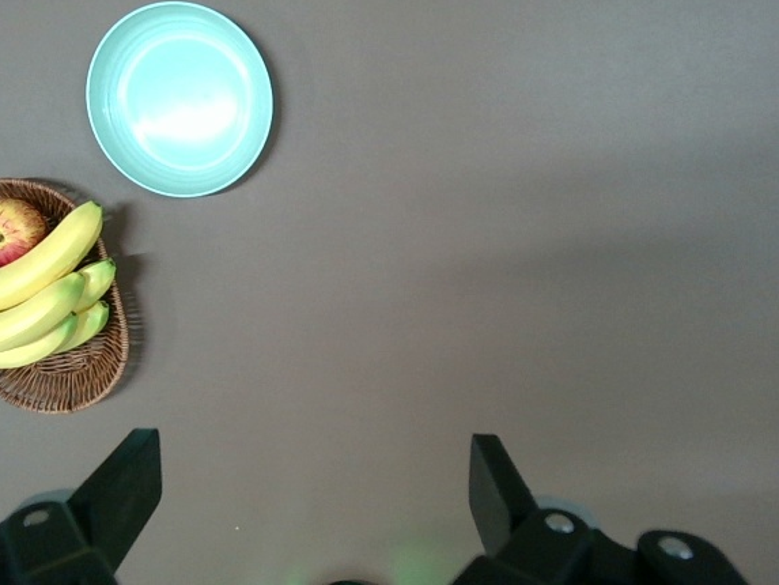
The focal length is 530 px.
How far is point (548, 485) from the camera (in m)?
0.66
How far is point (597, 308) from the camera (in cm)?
61.2
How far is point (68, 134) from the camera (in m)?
0.58
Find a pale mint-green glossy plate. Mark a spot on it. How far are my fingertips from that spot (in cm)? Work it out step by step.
Where the fingertips would meet: pixel (316, 463), depth: about 16.4 cm
Pale mint-green glossy plate: pixel (177, 87), depth: about 56.7 cm
Ahead = object depth - fingertip depth = 56.7 - 16.4 = 40.3 cm
Right of the fingertips: about -17.6 cm
Down from the fingertips: about -25.3 cm
Straight-line distance = sqrt(ahead^2 + right^2 + down^2) = sqrt(40.3^2 + (-17.6)^2 + (-25.3)^2) = 50.7 cm
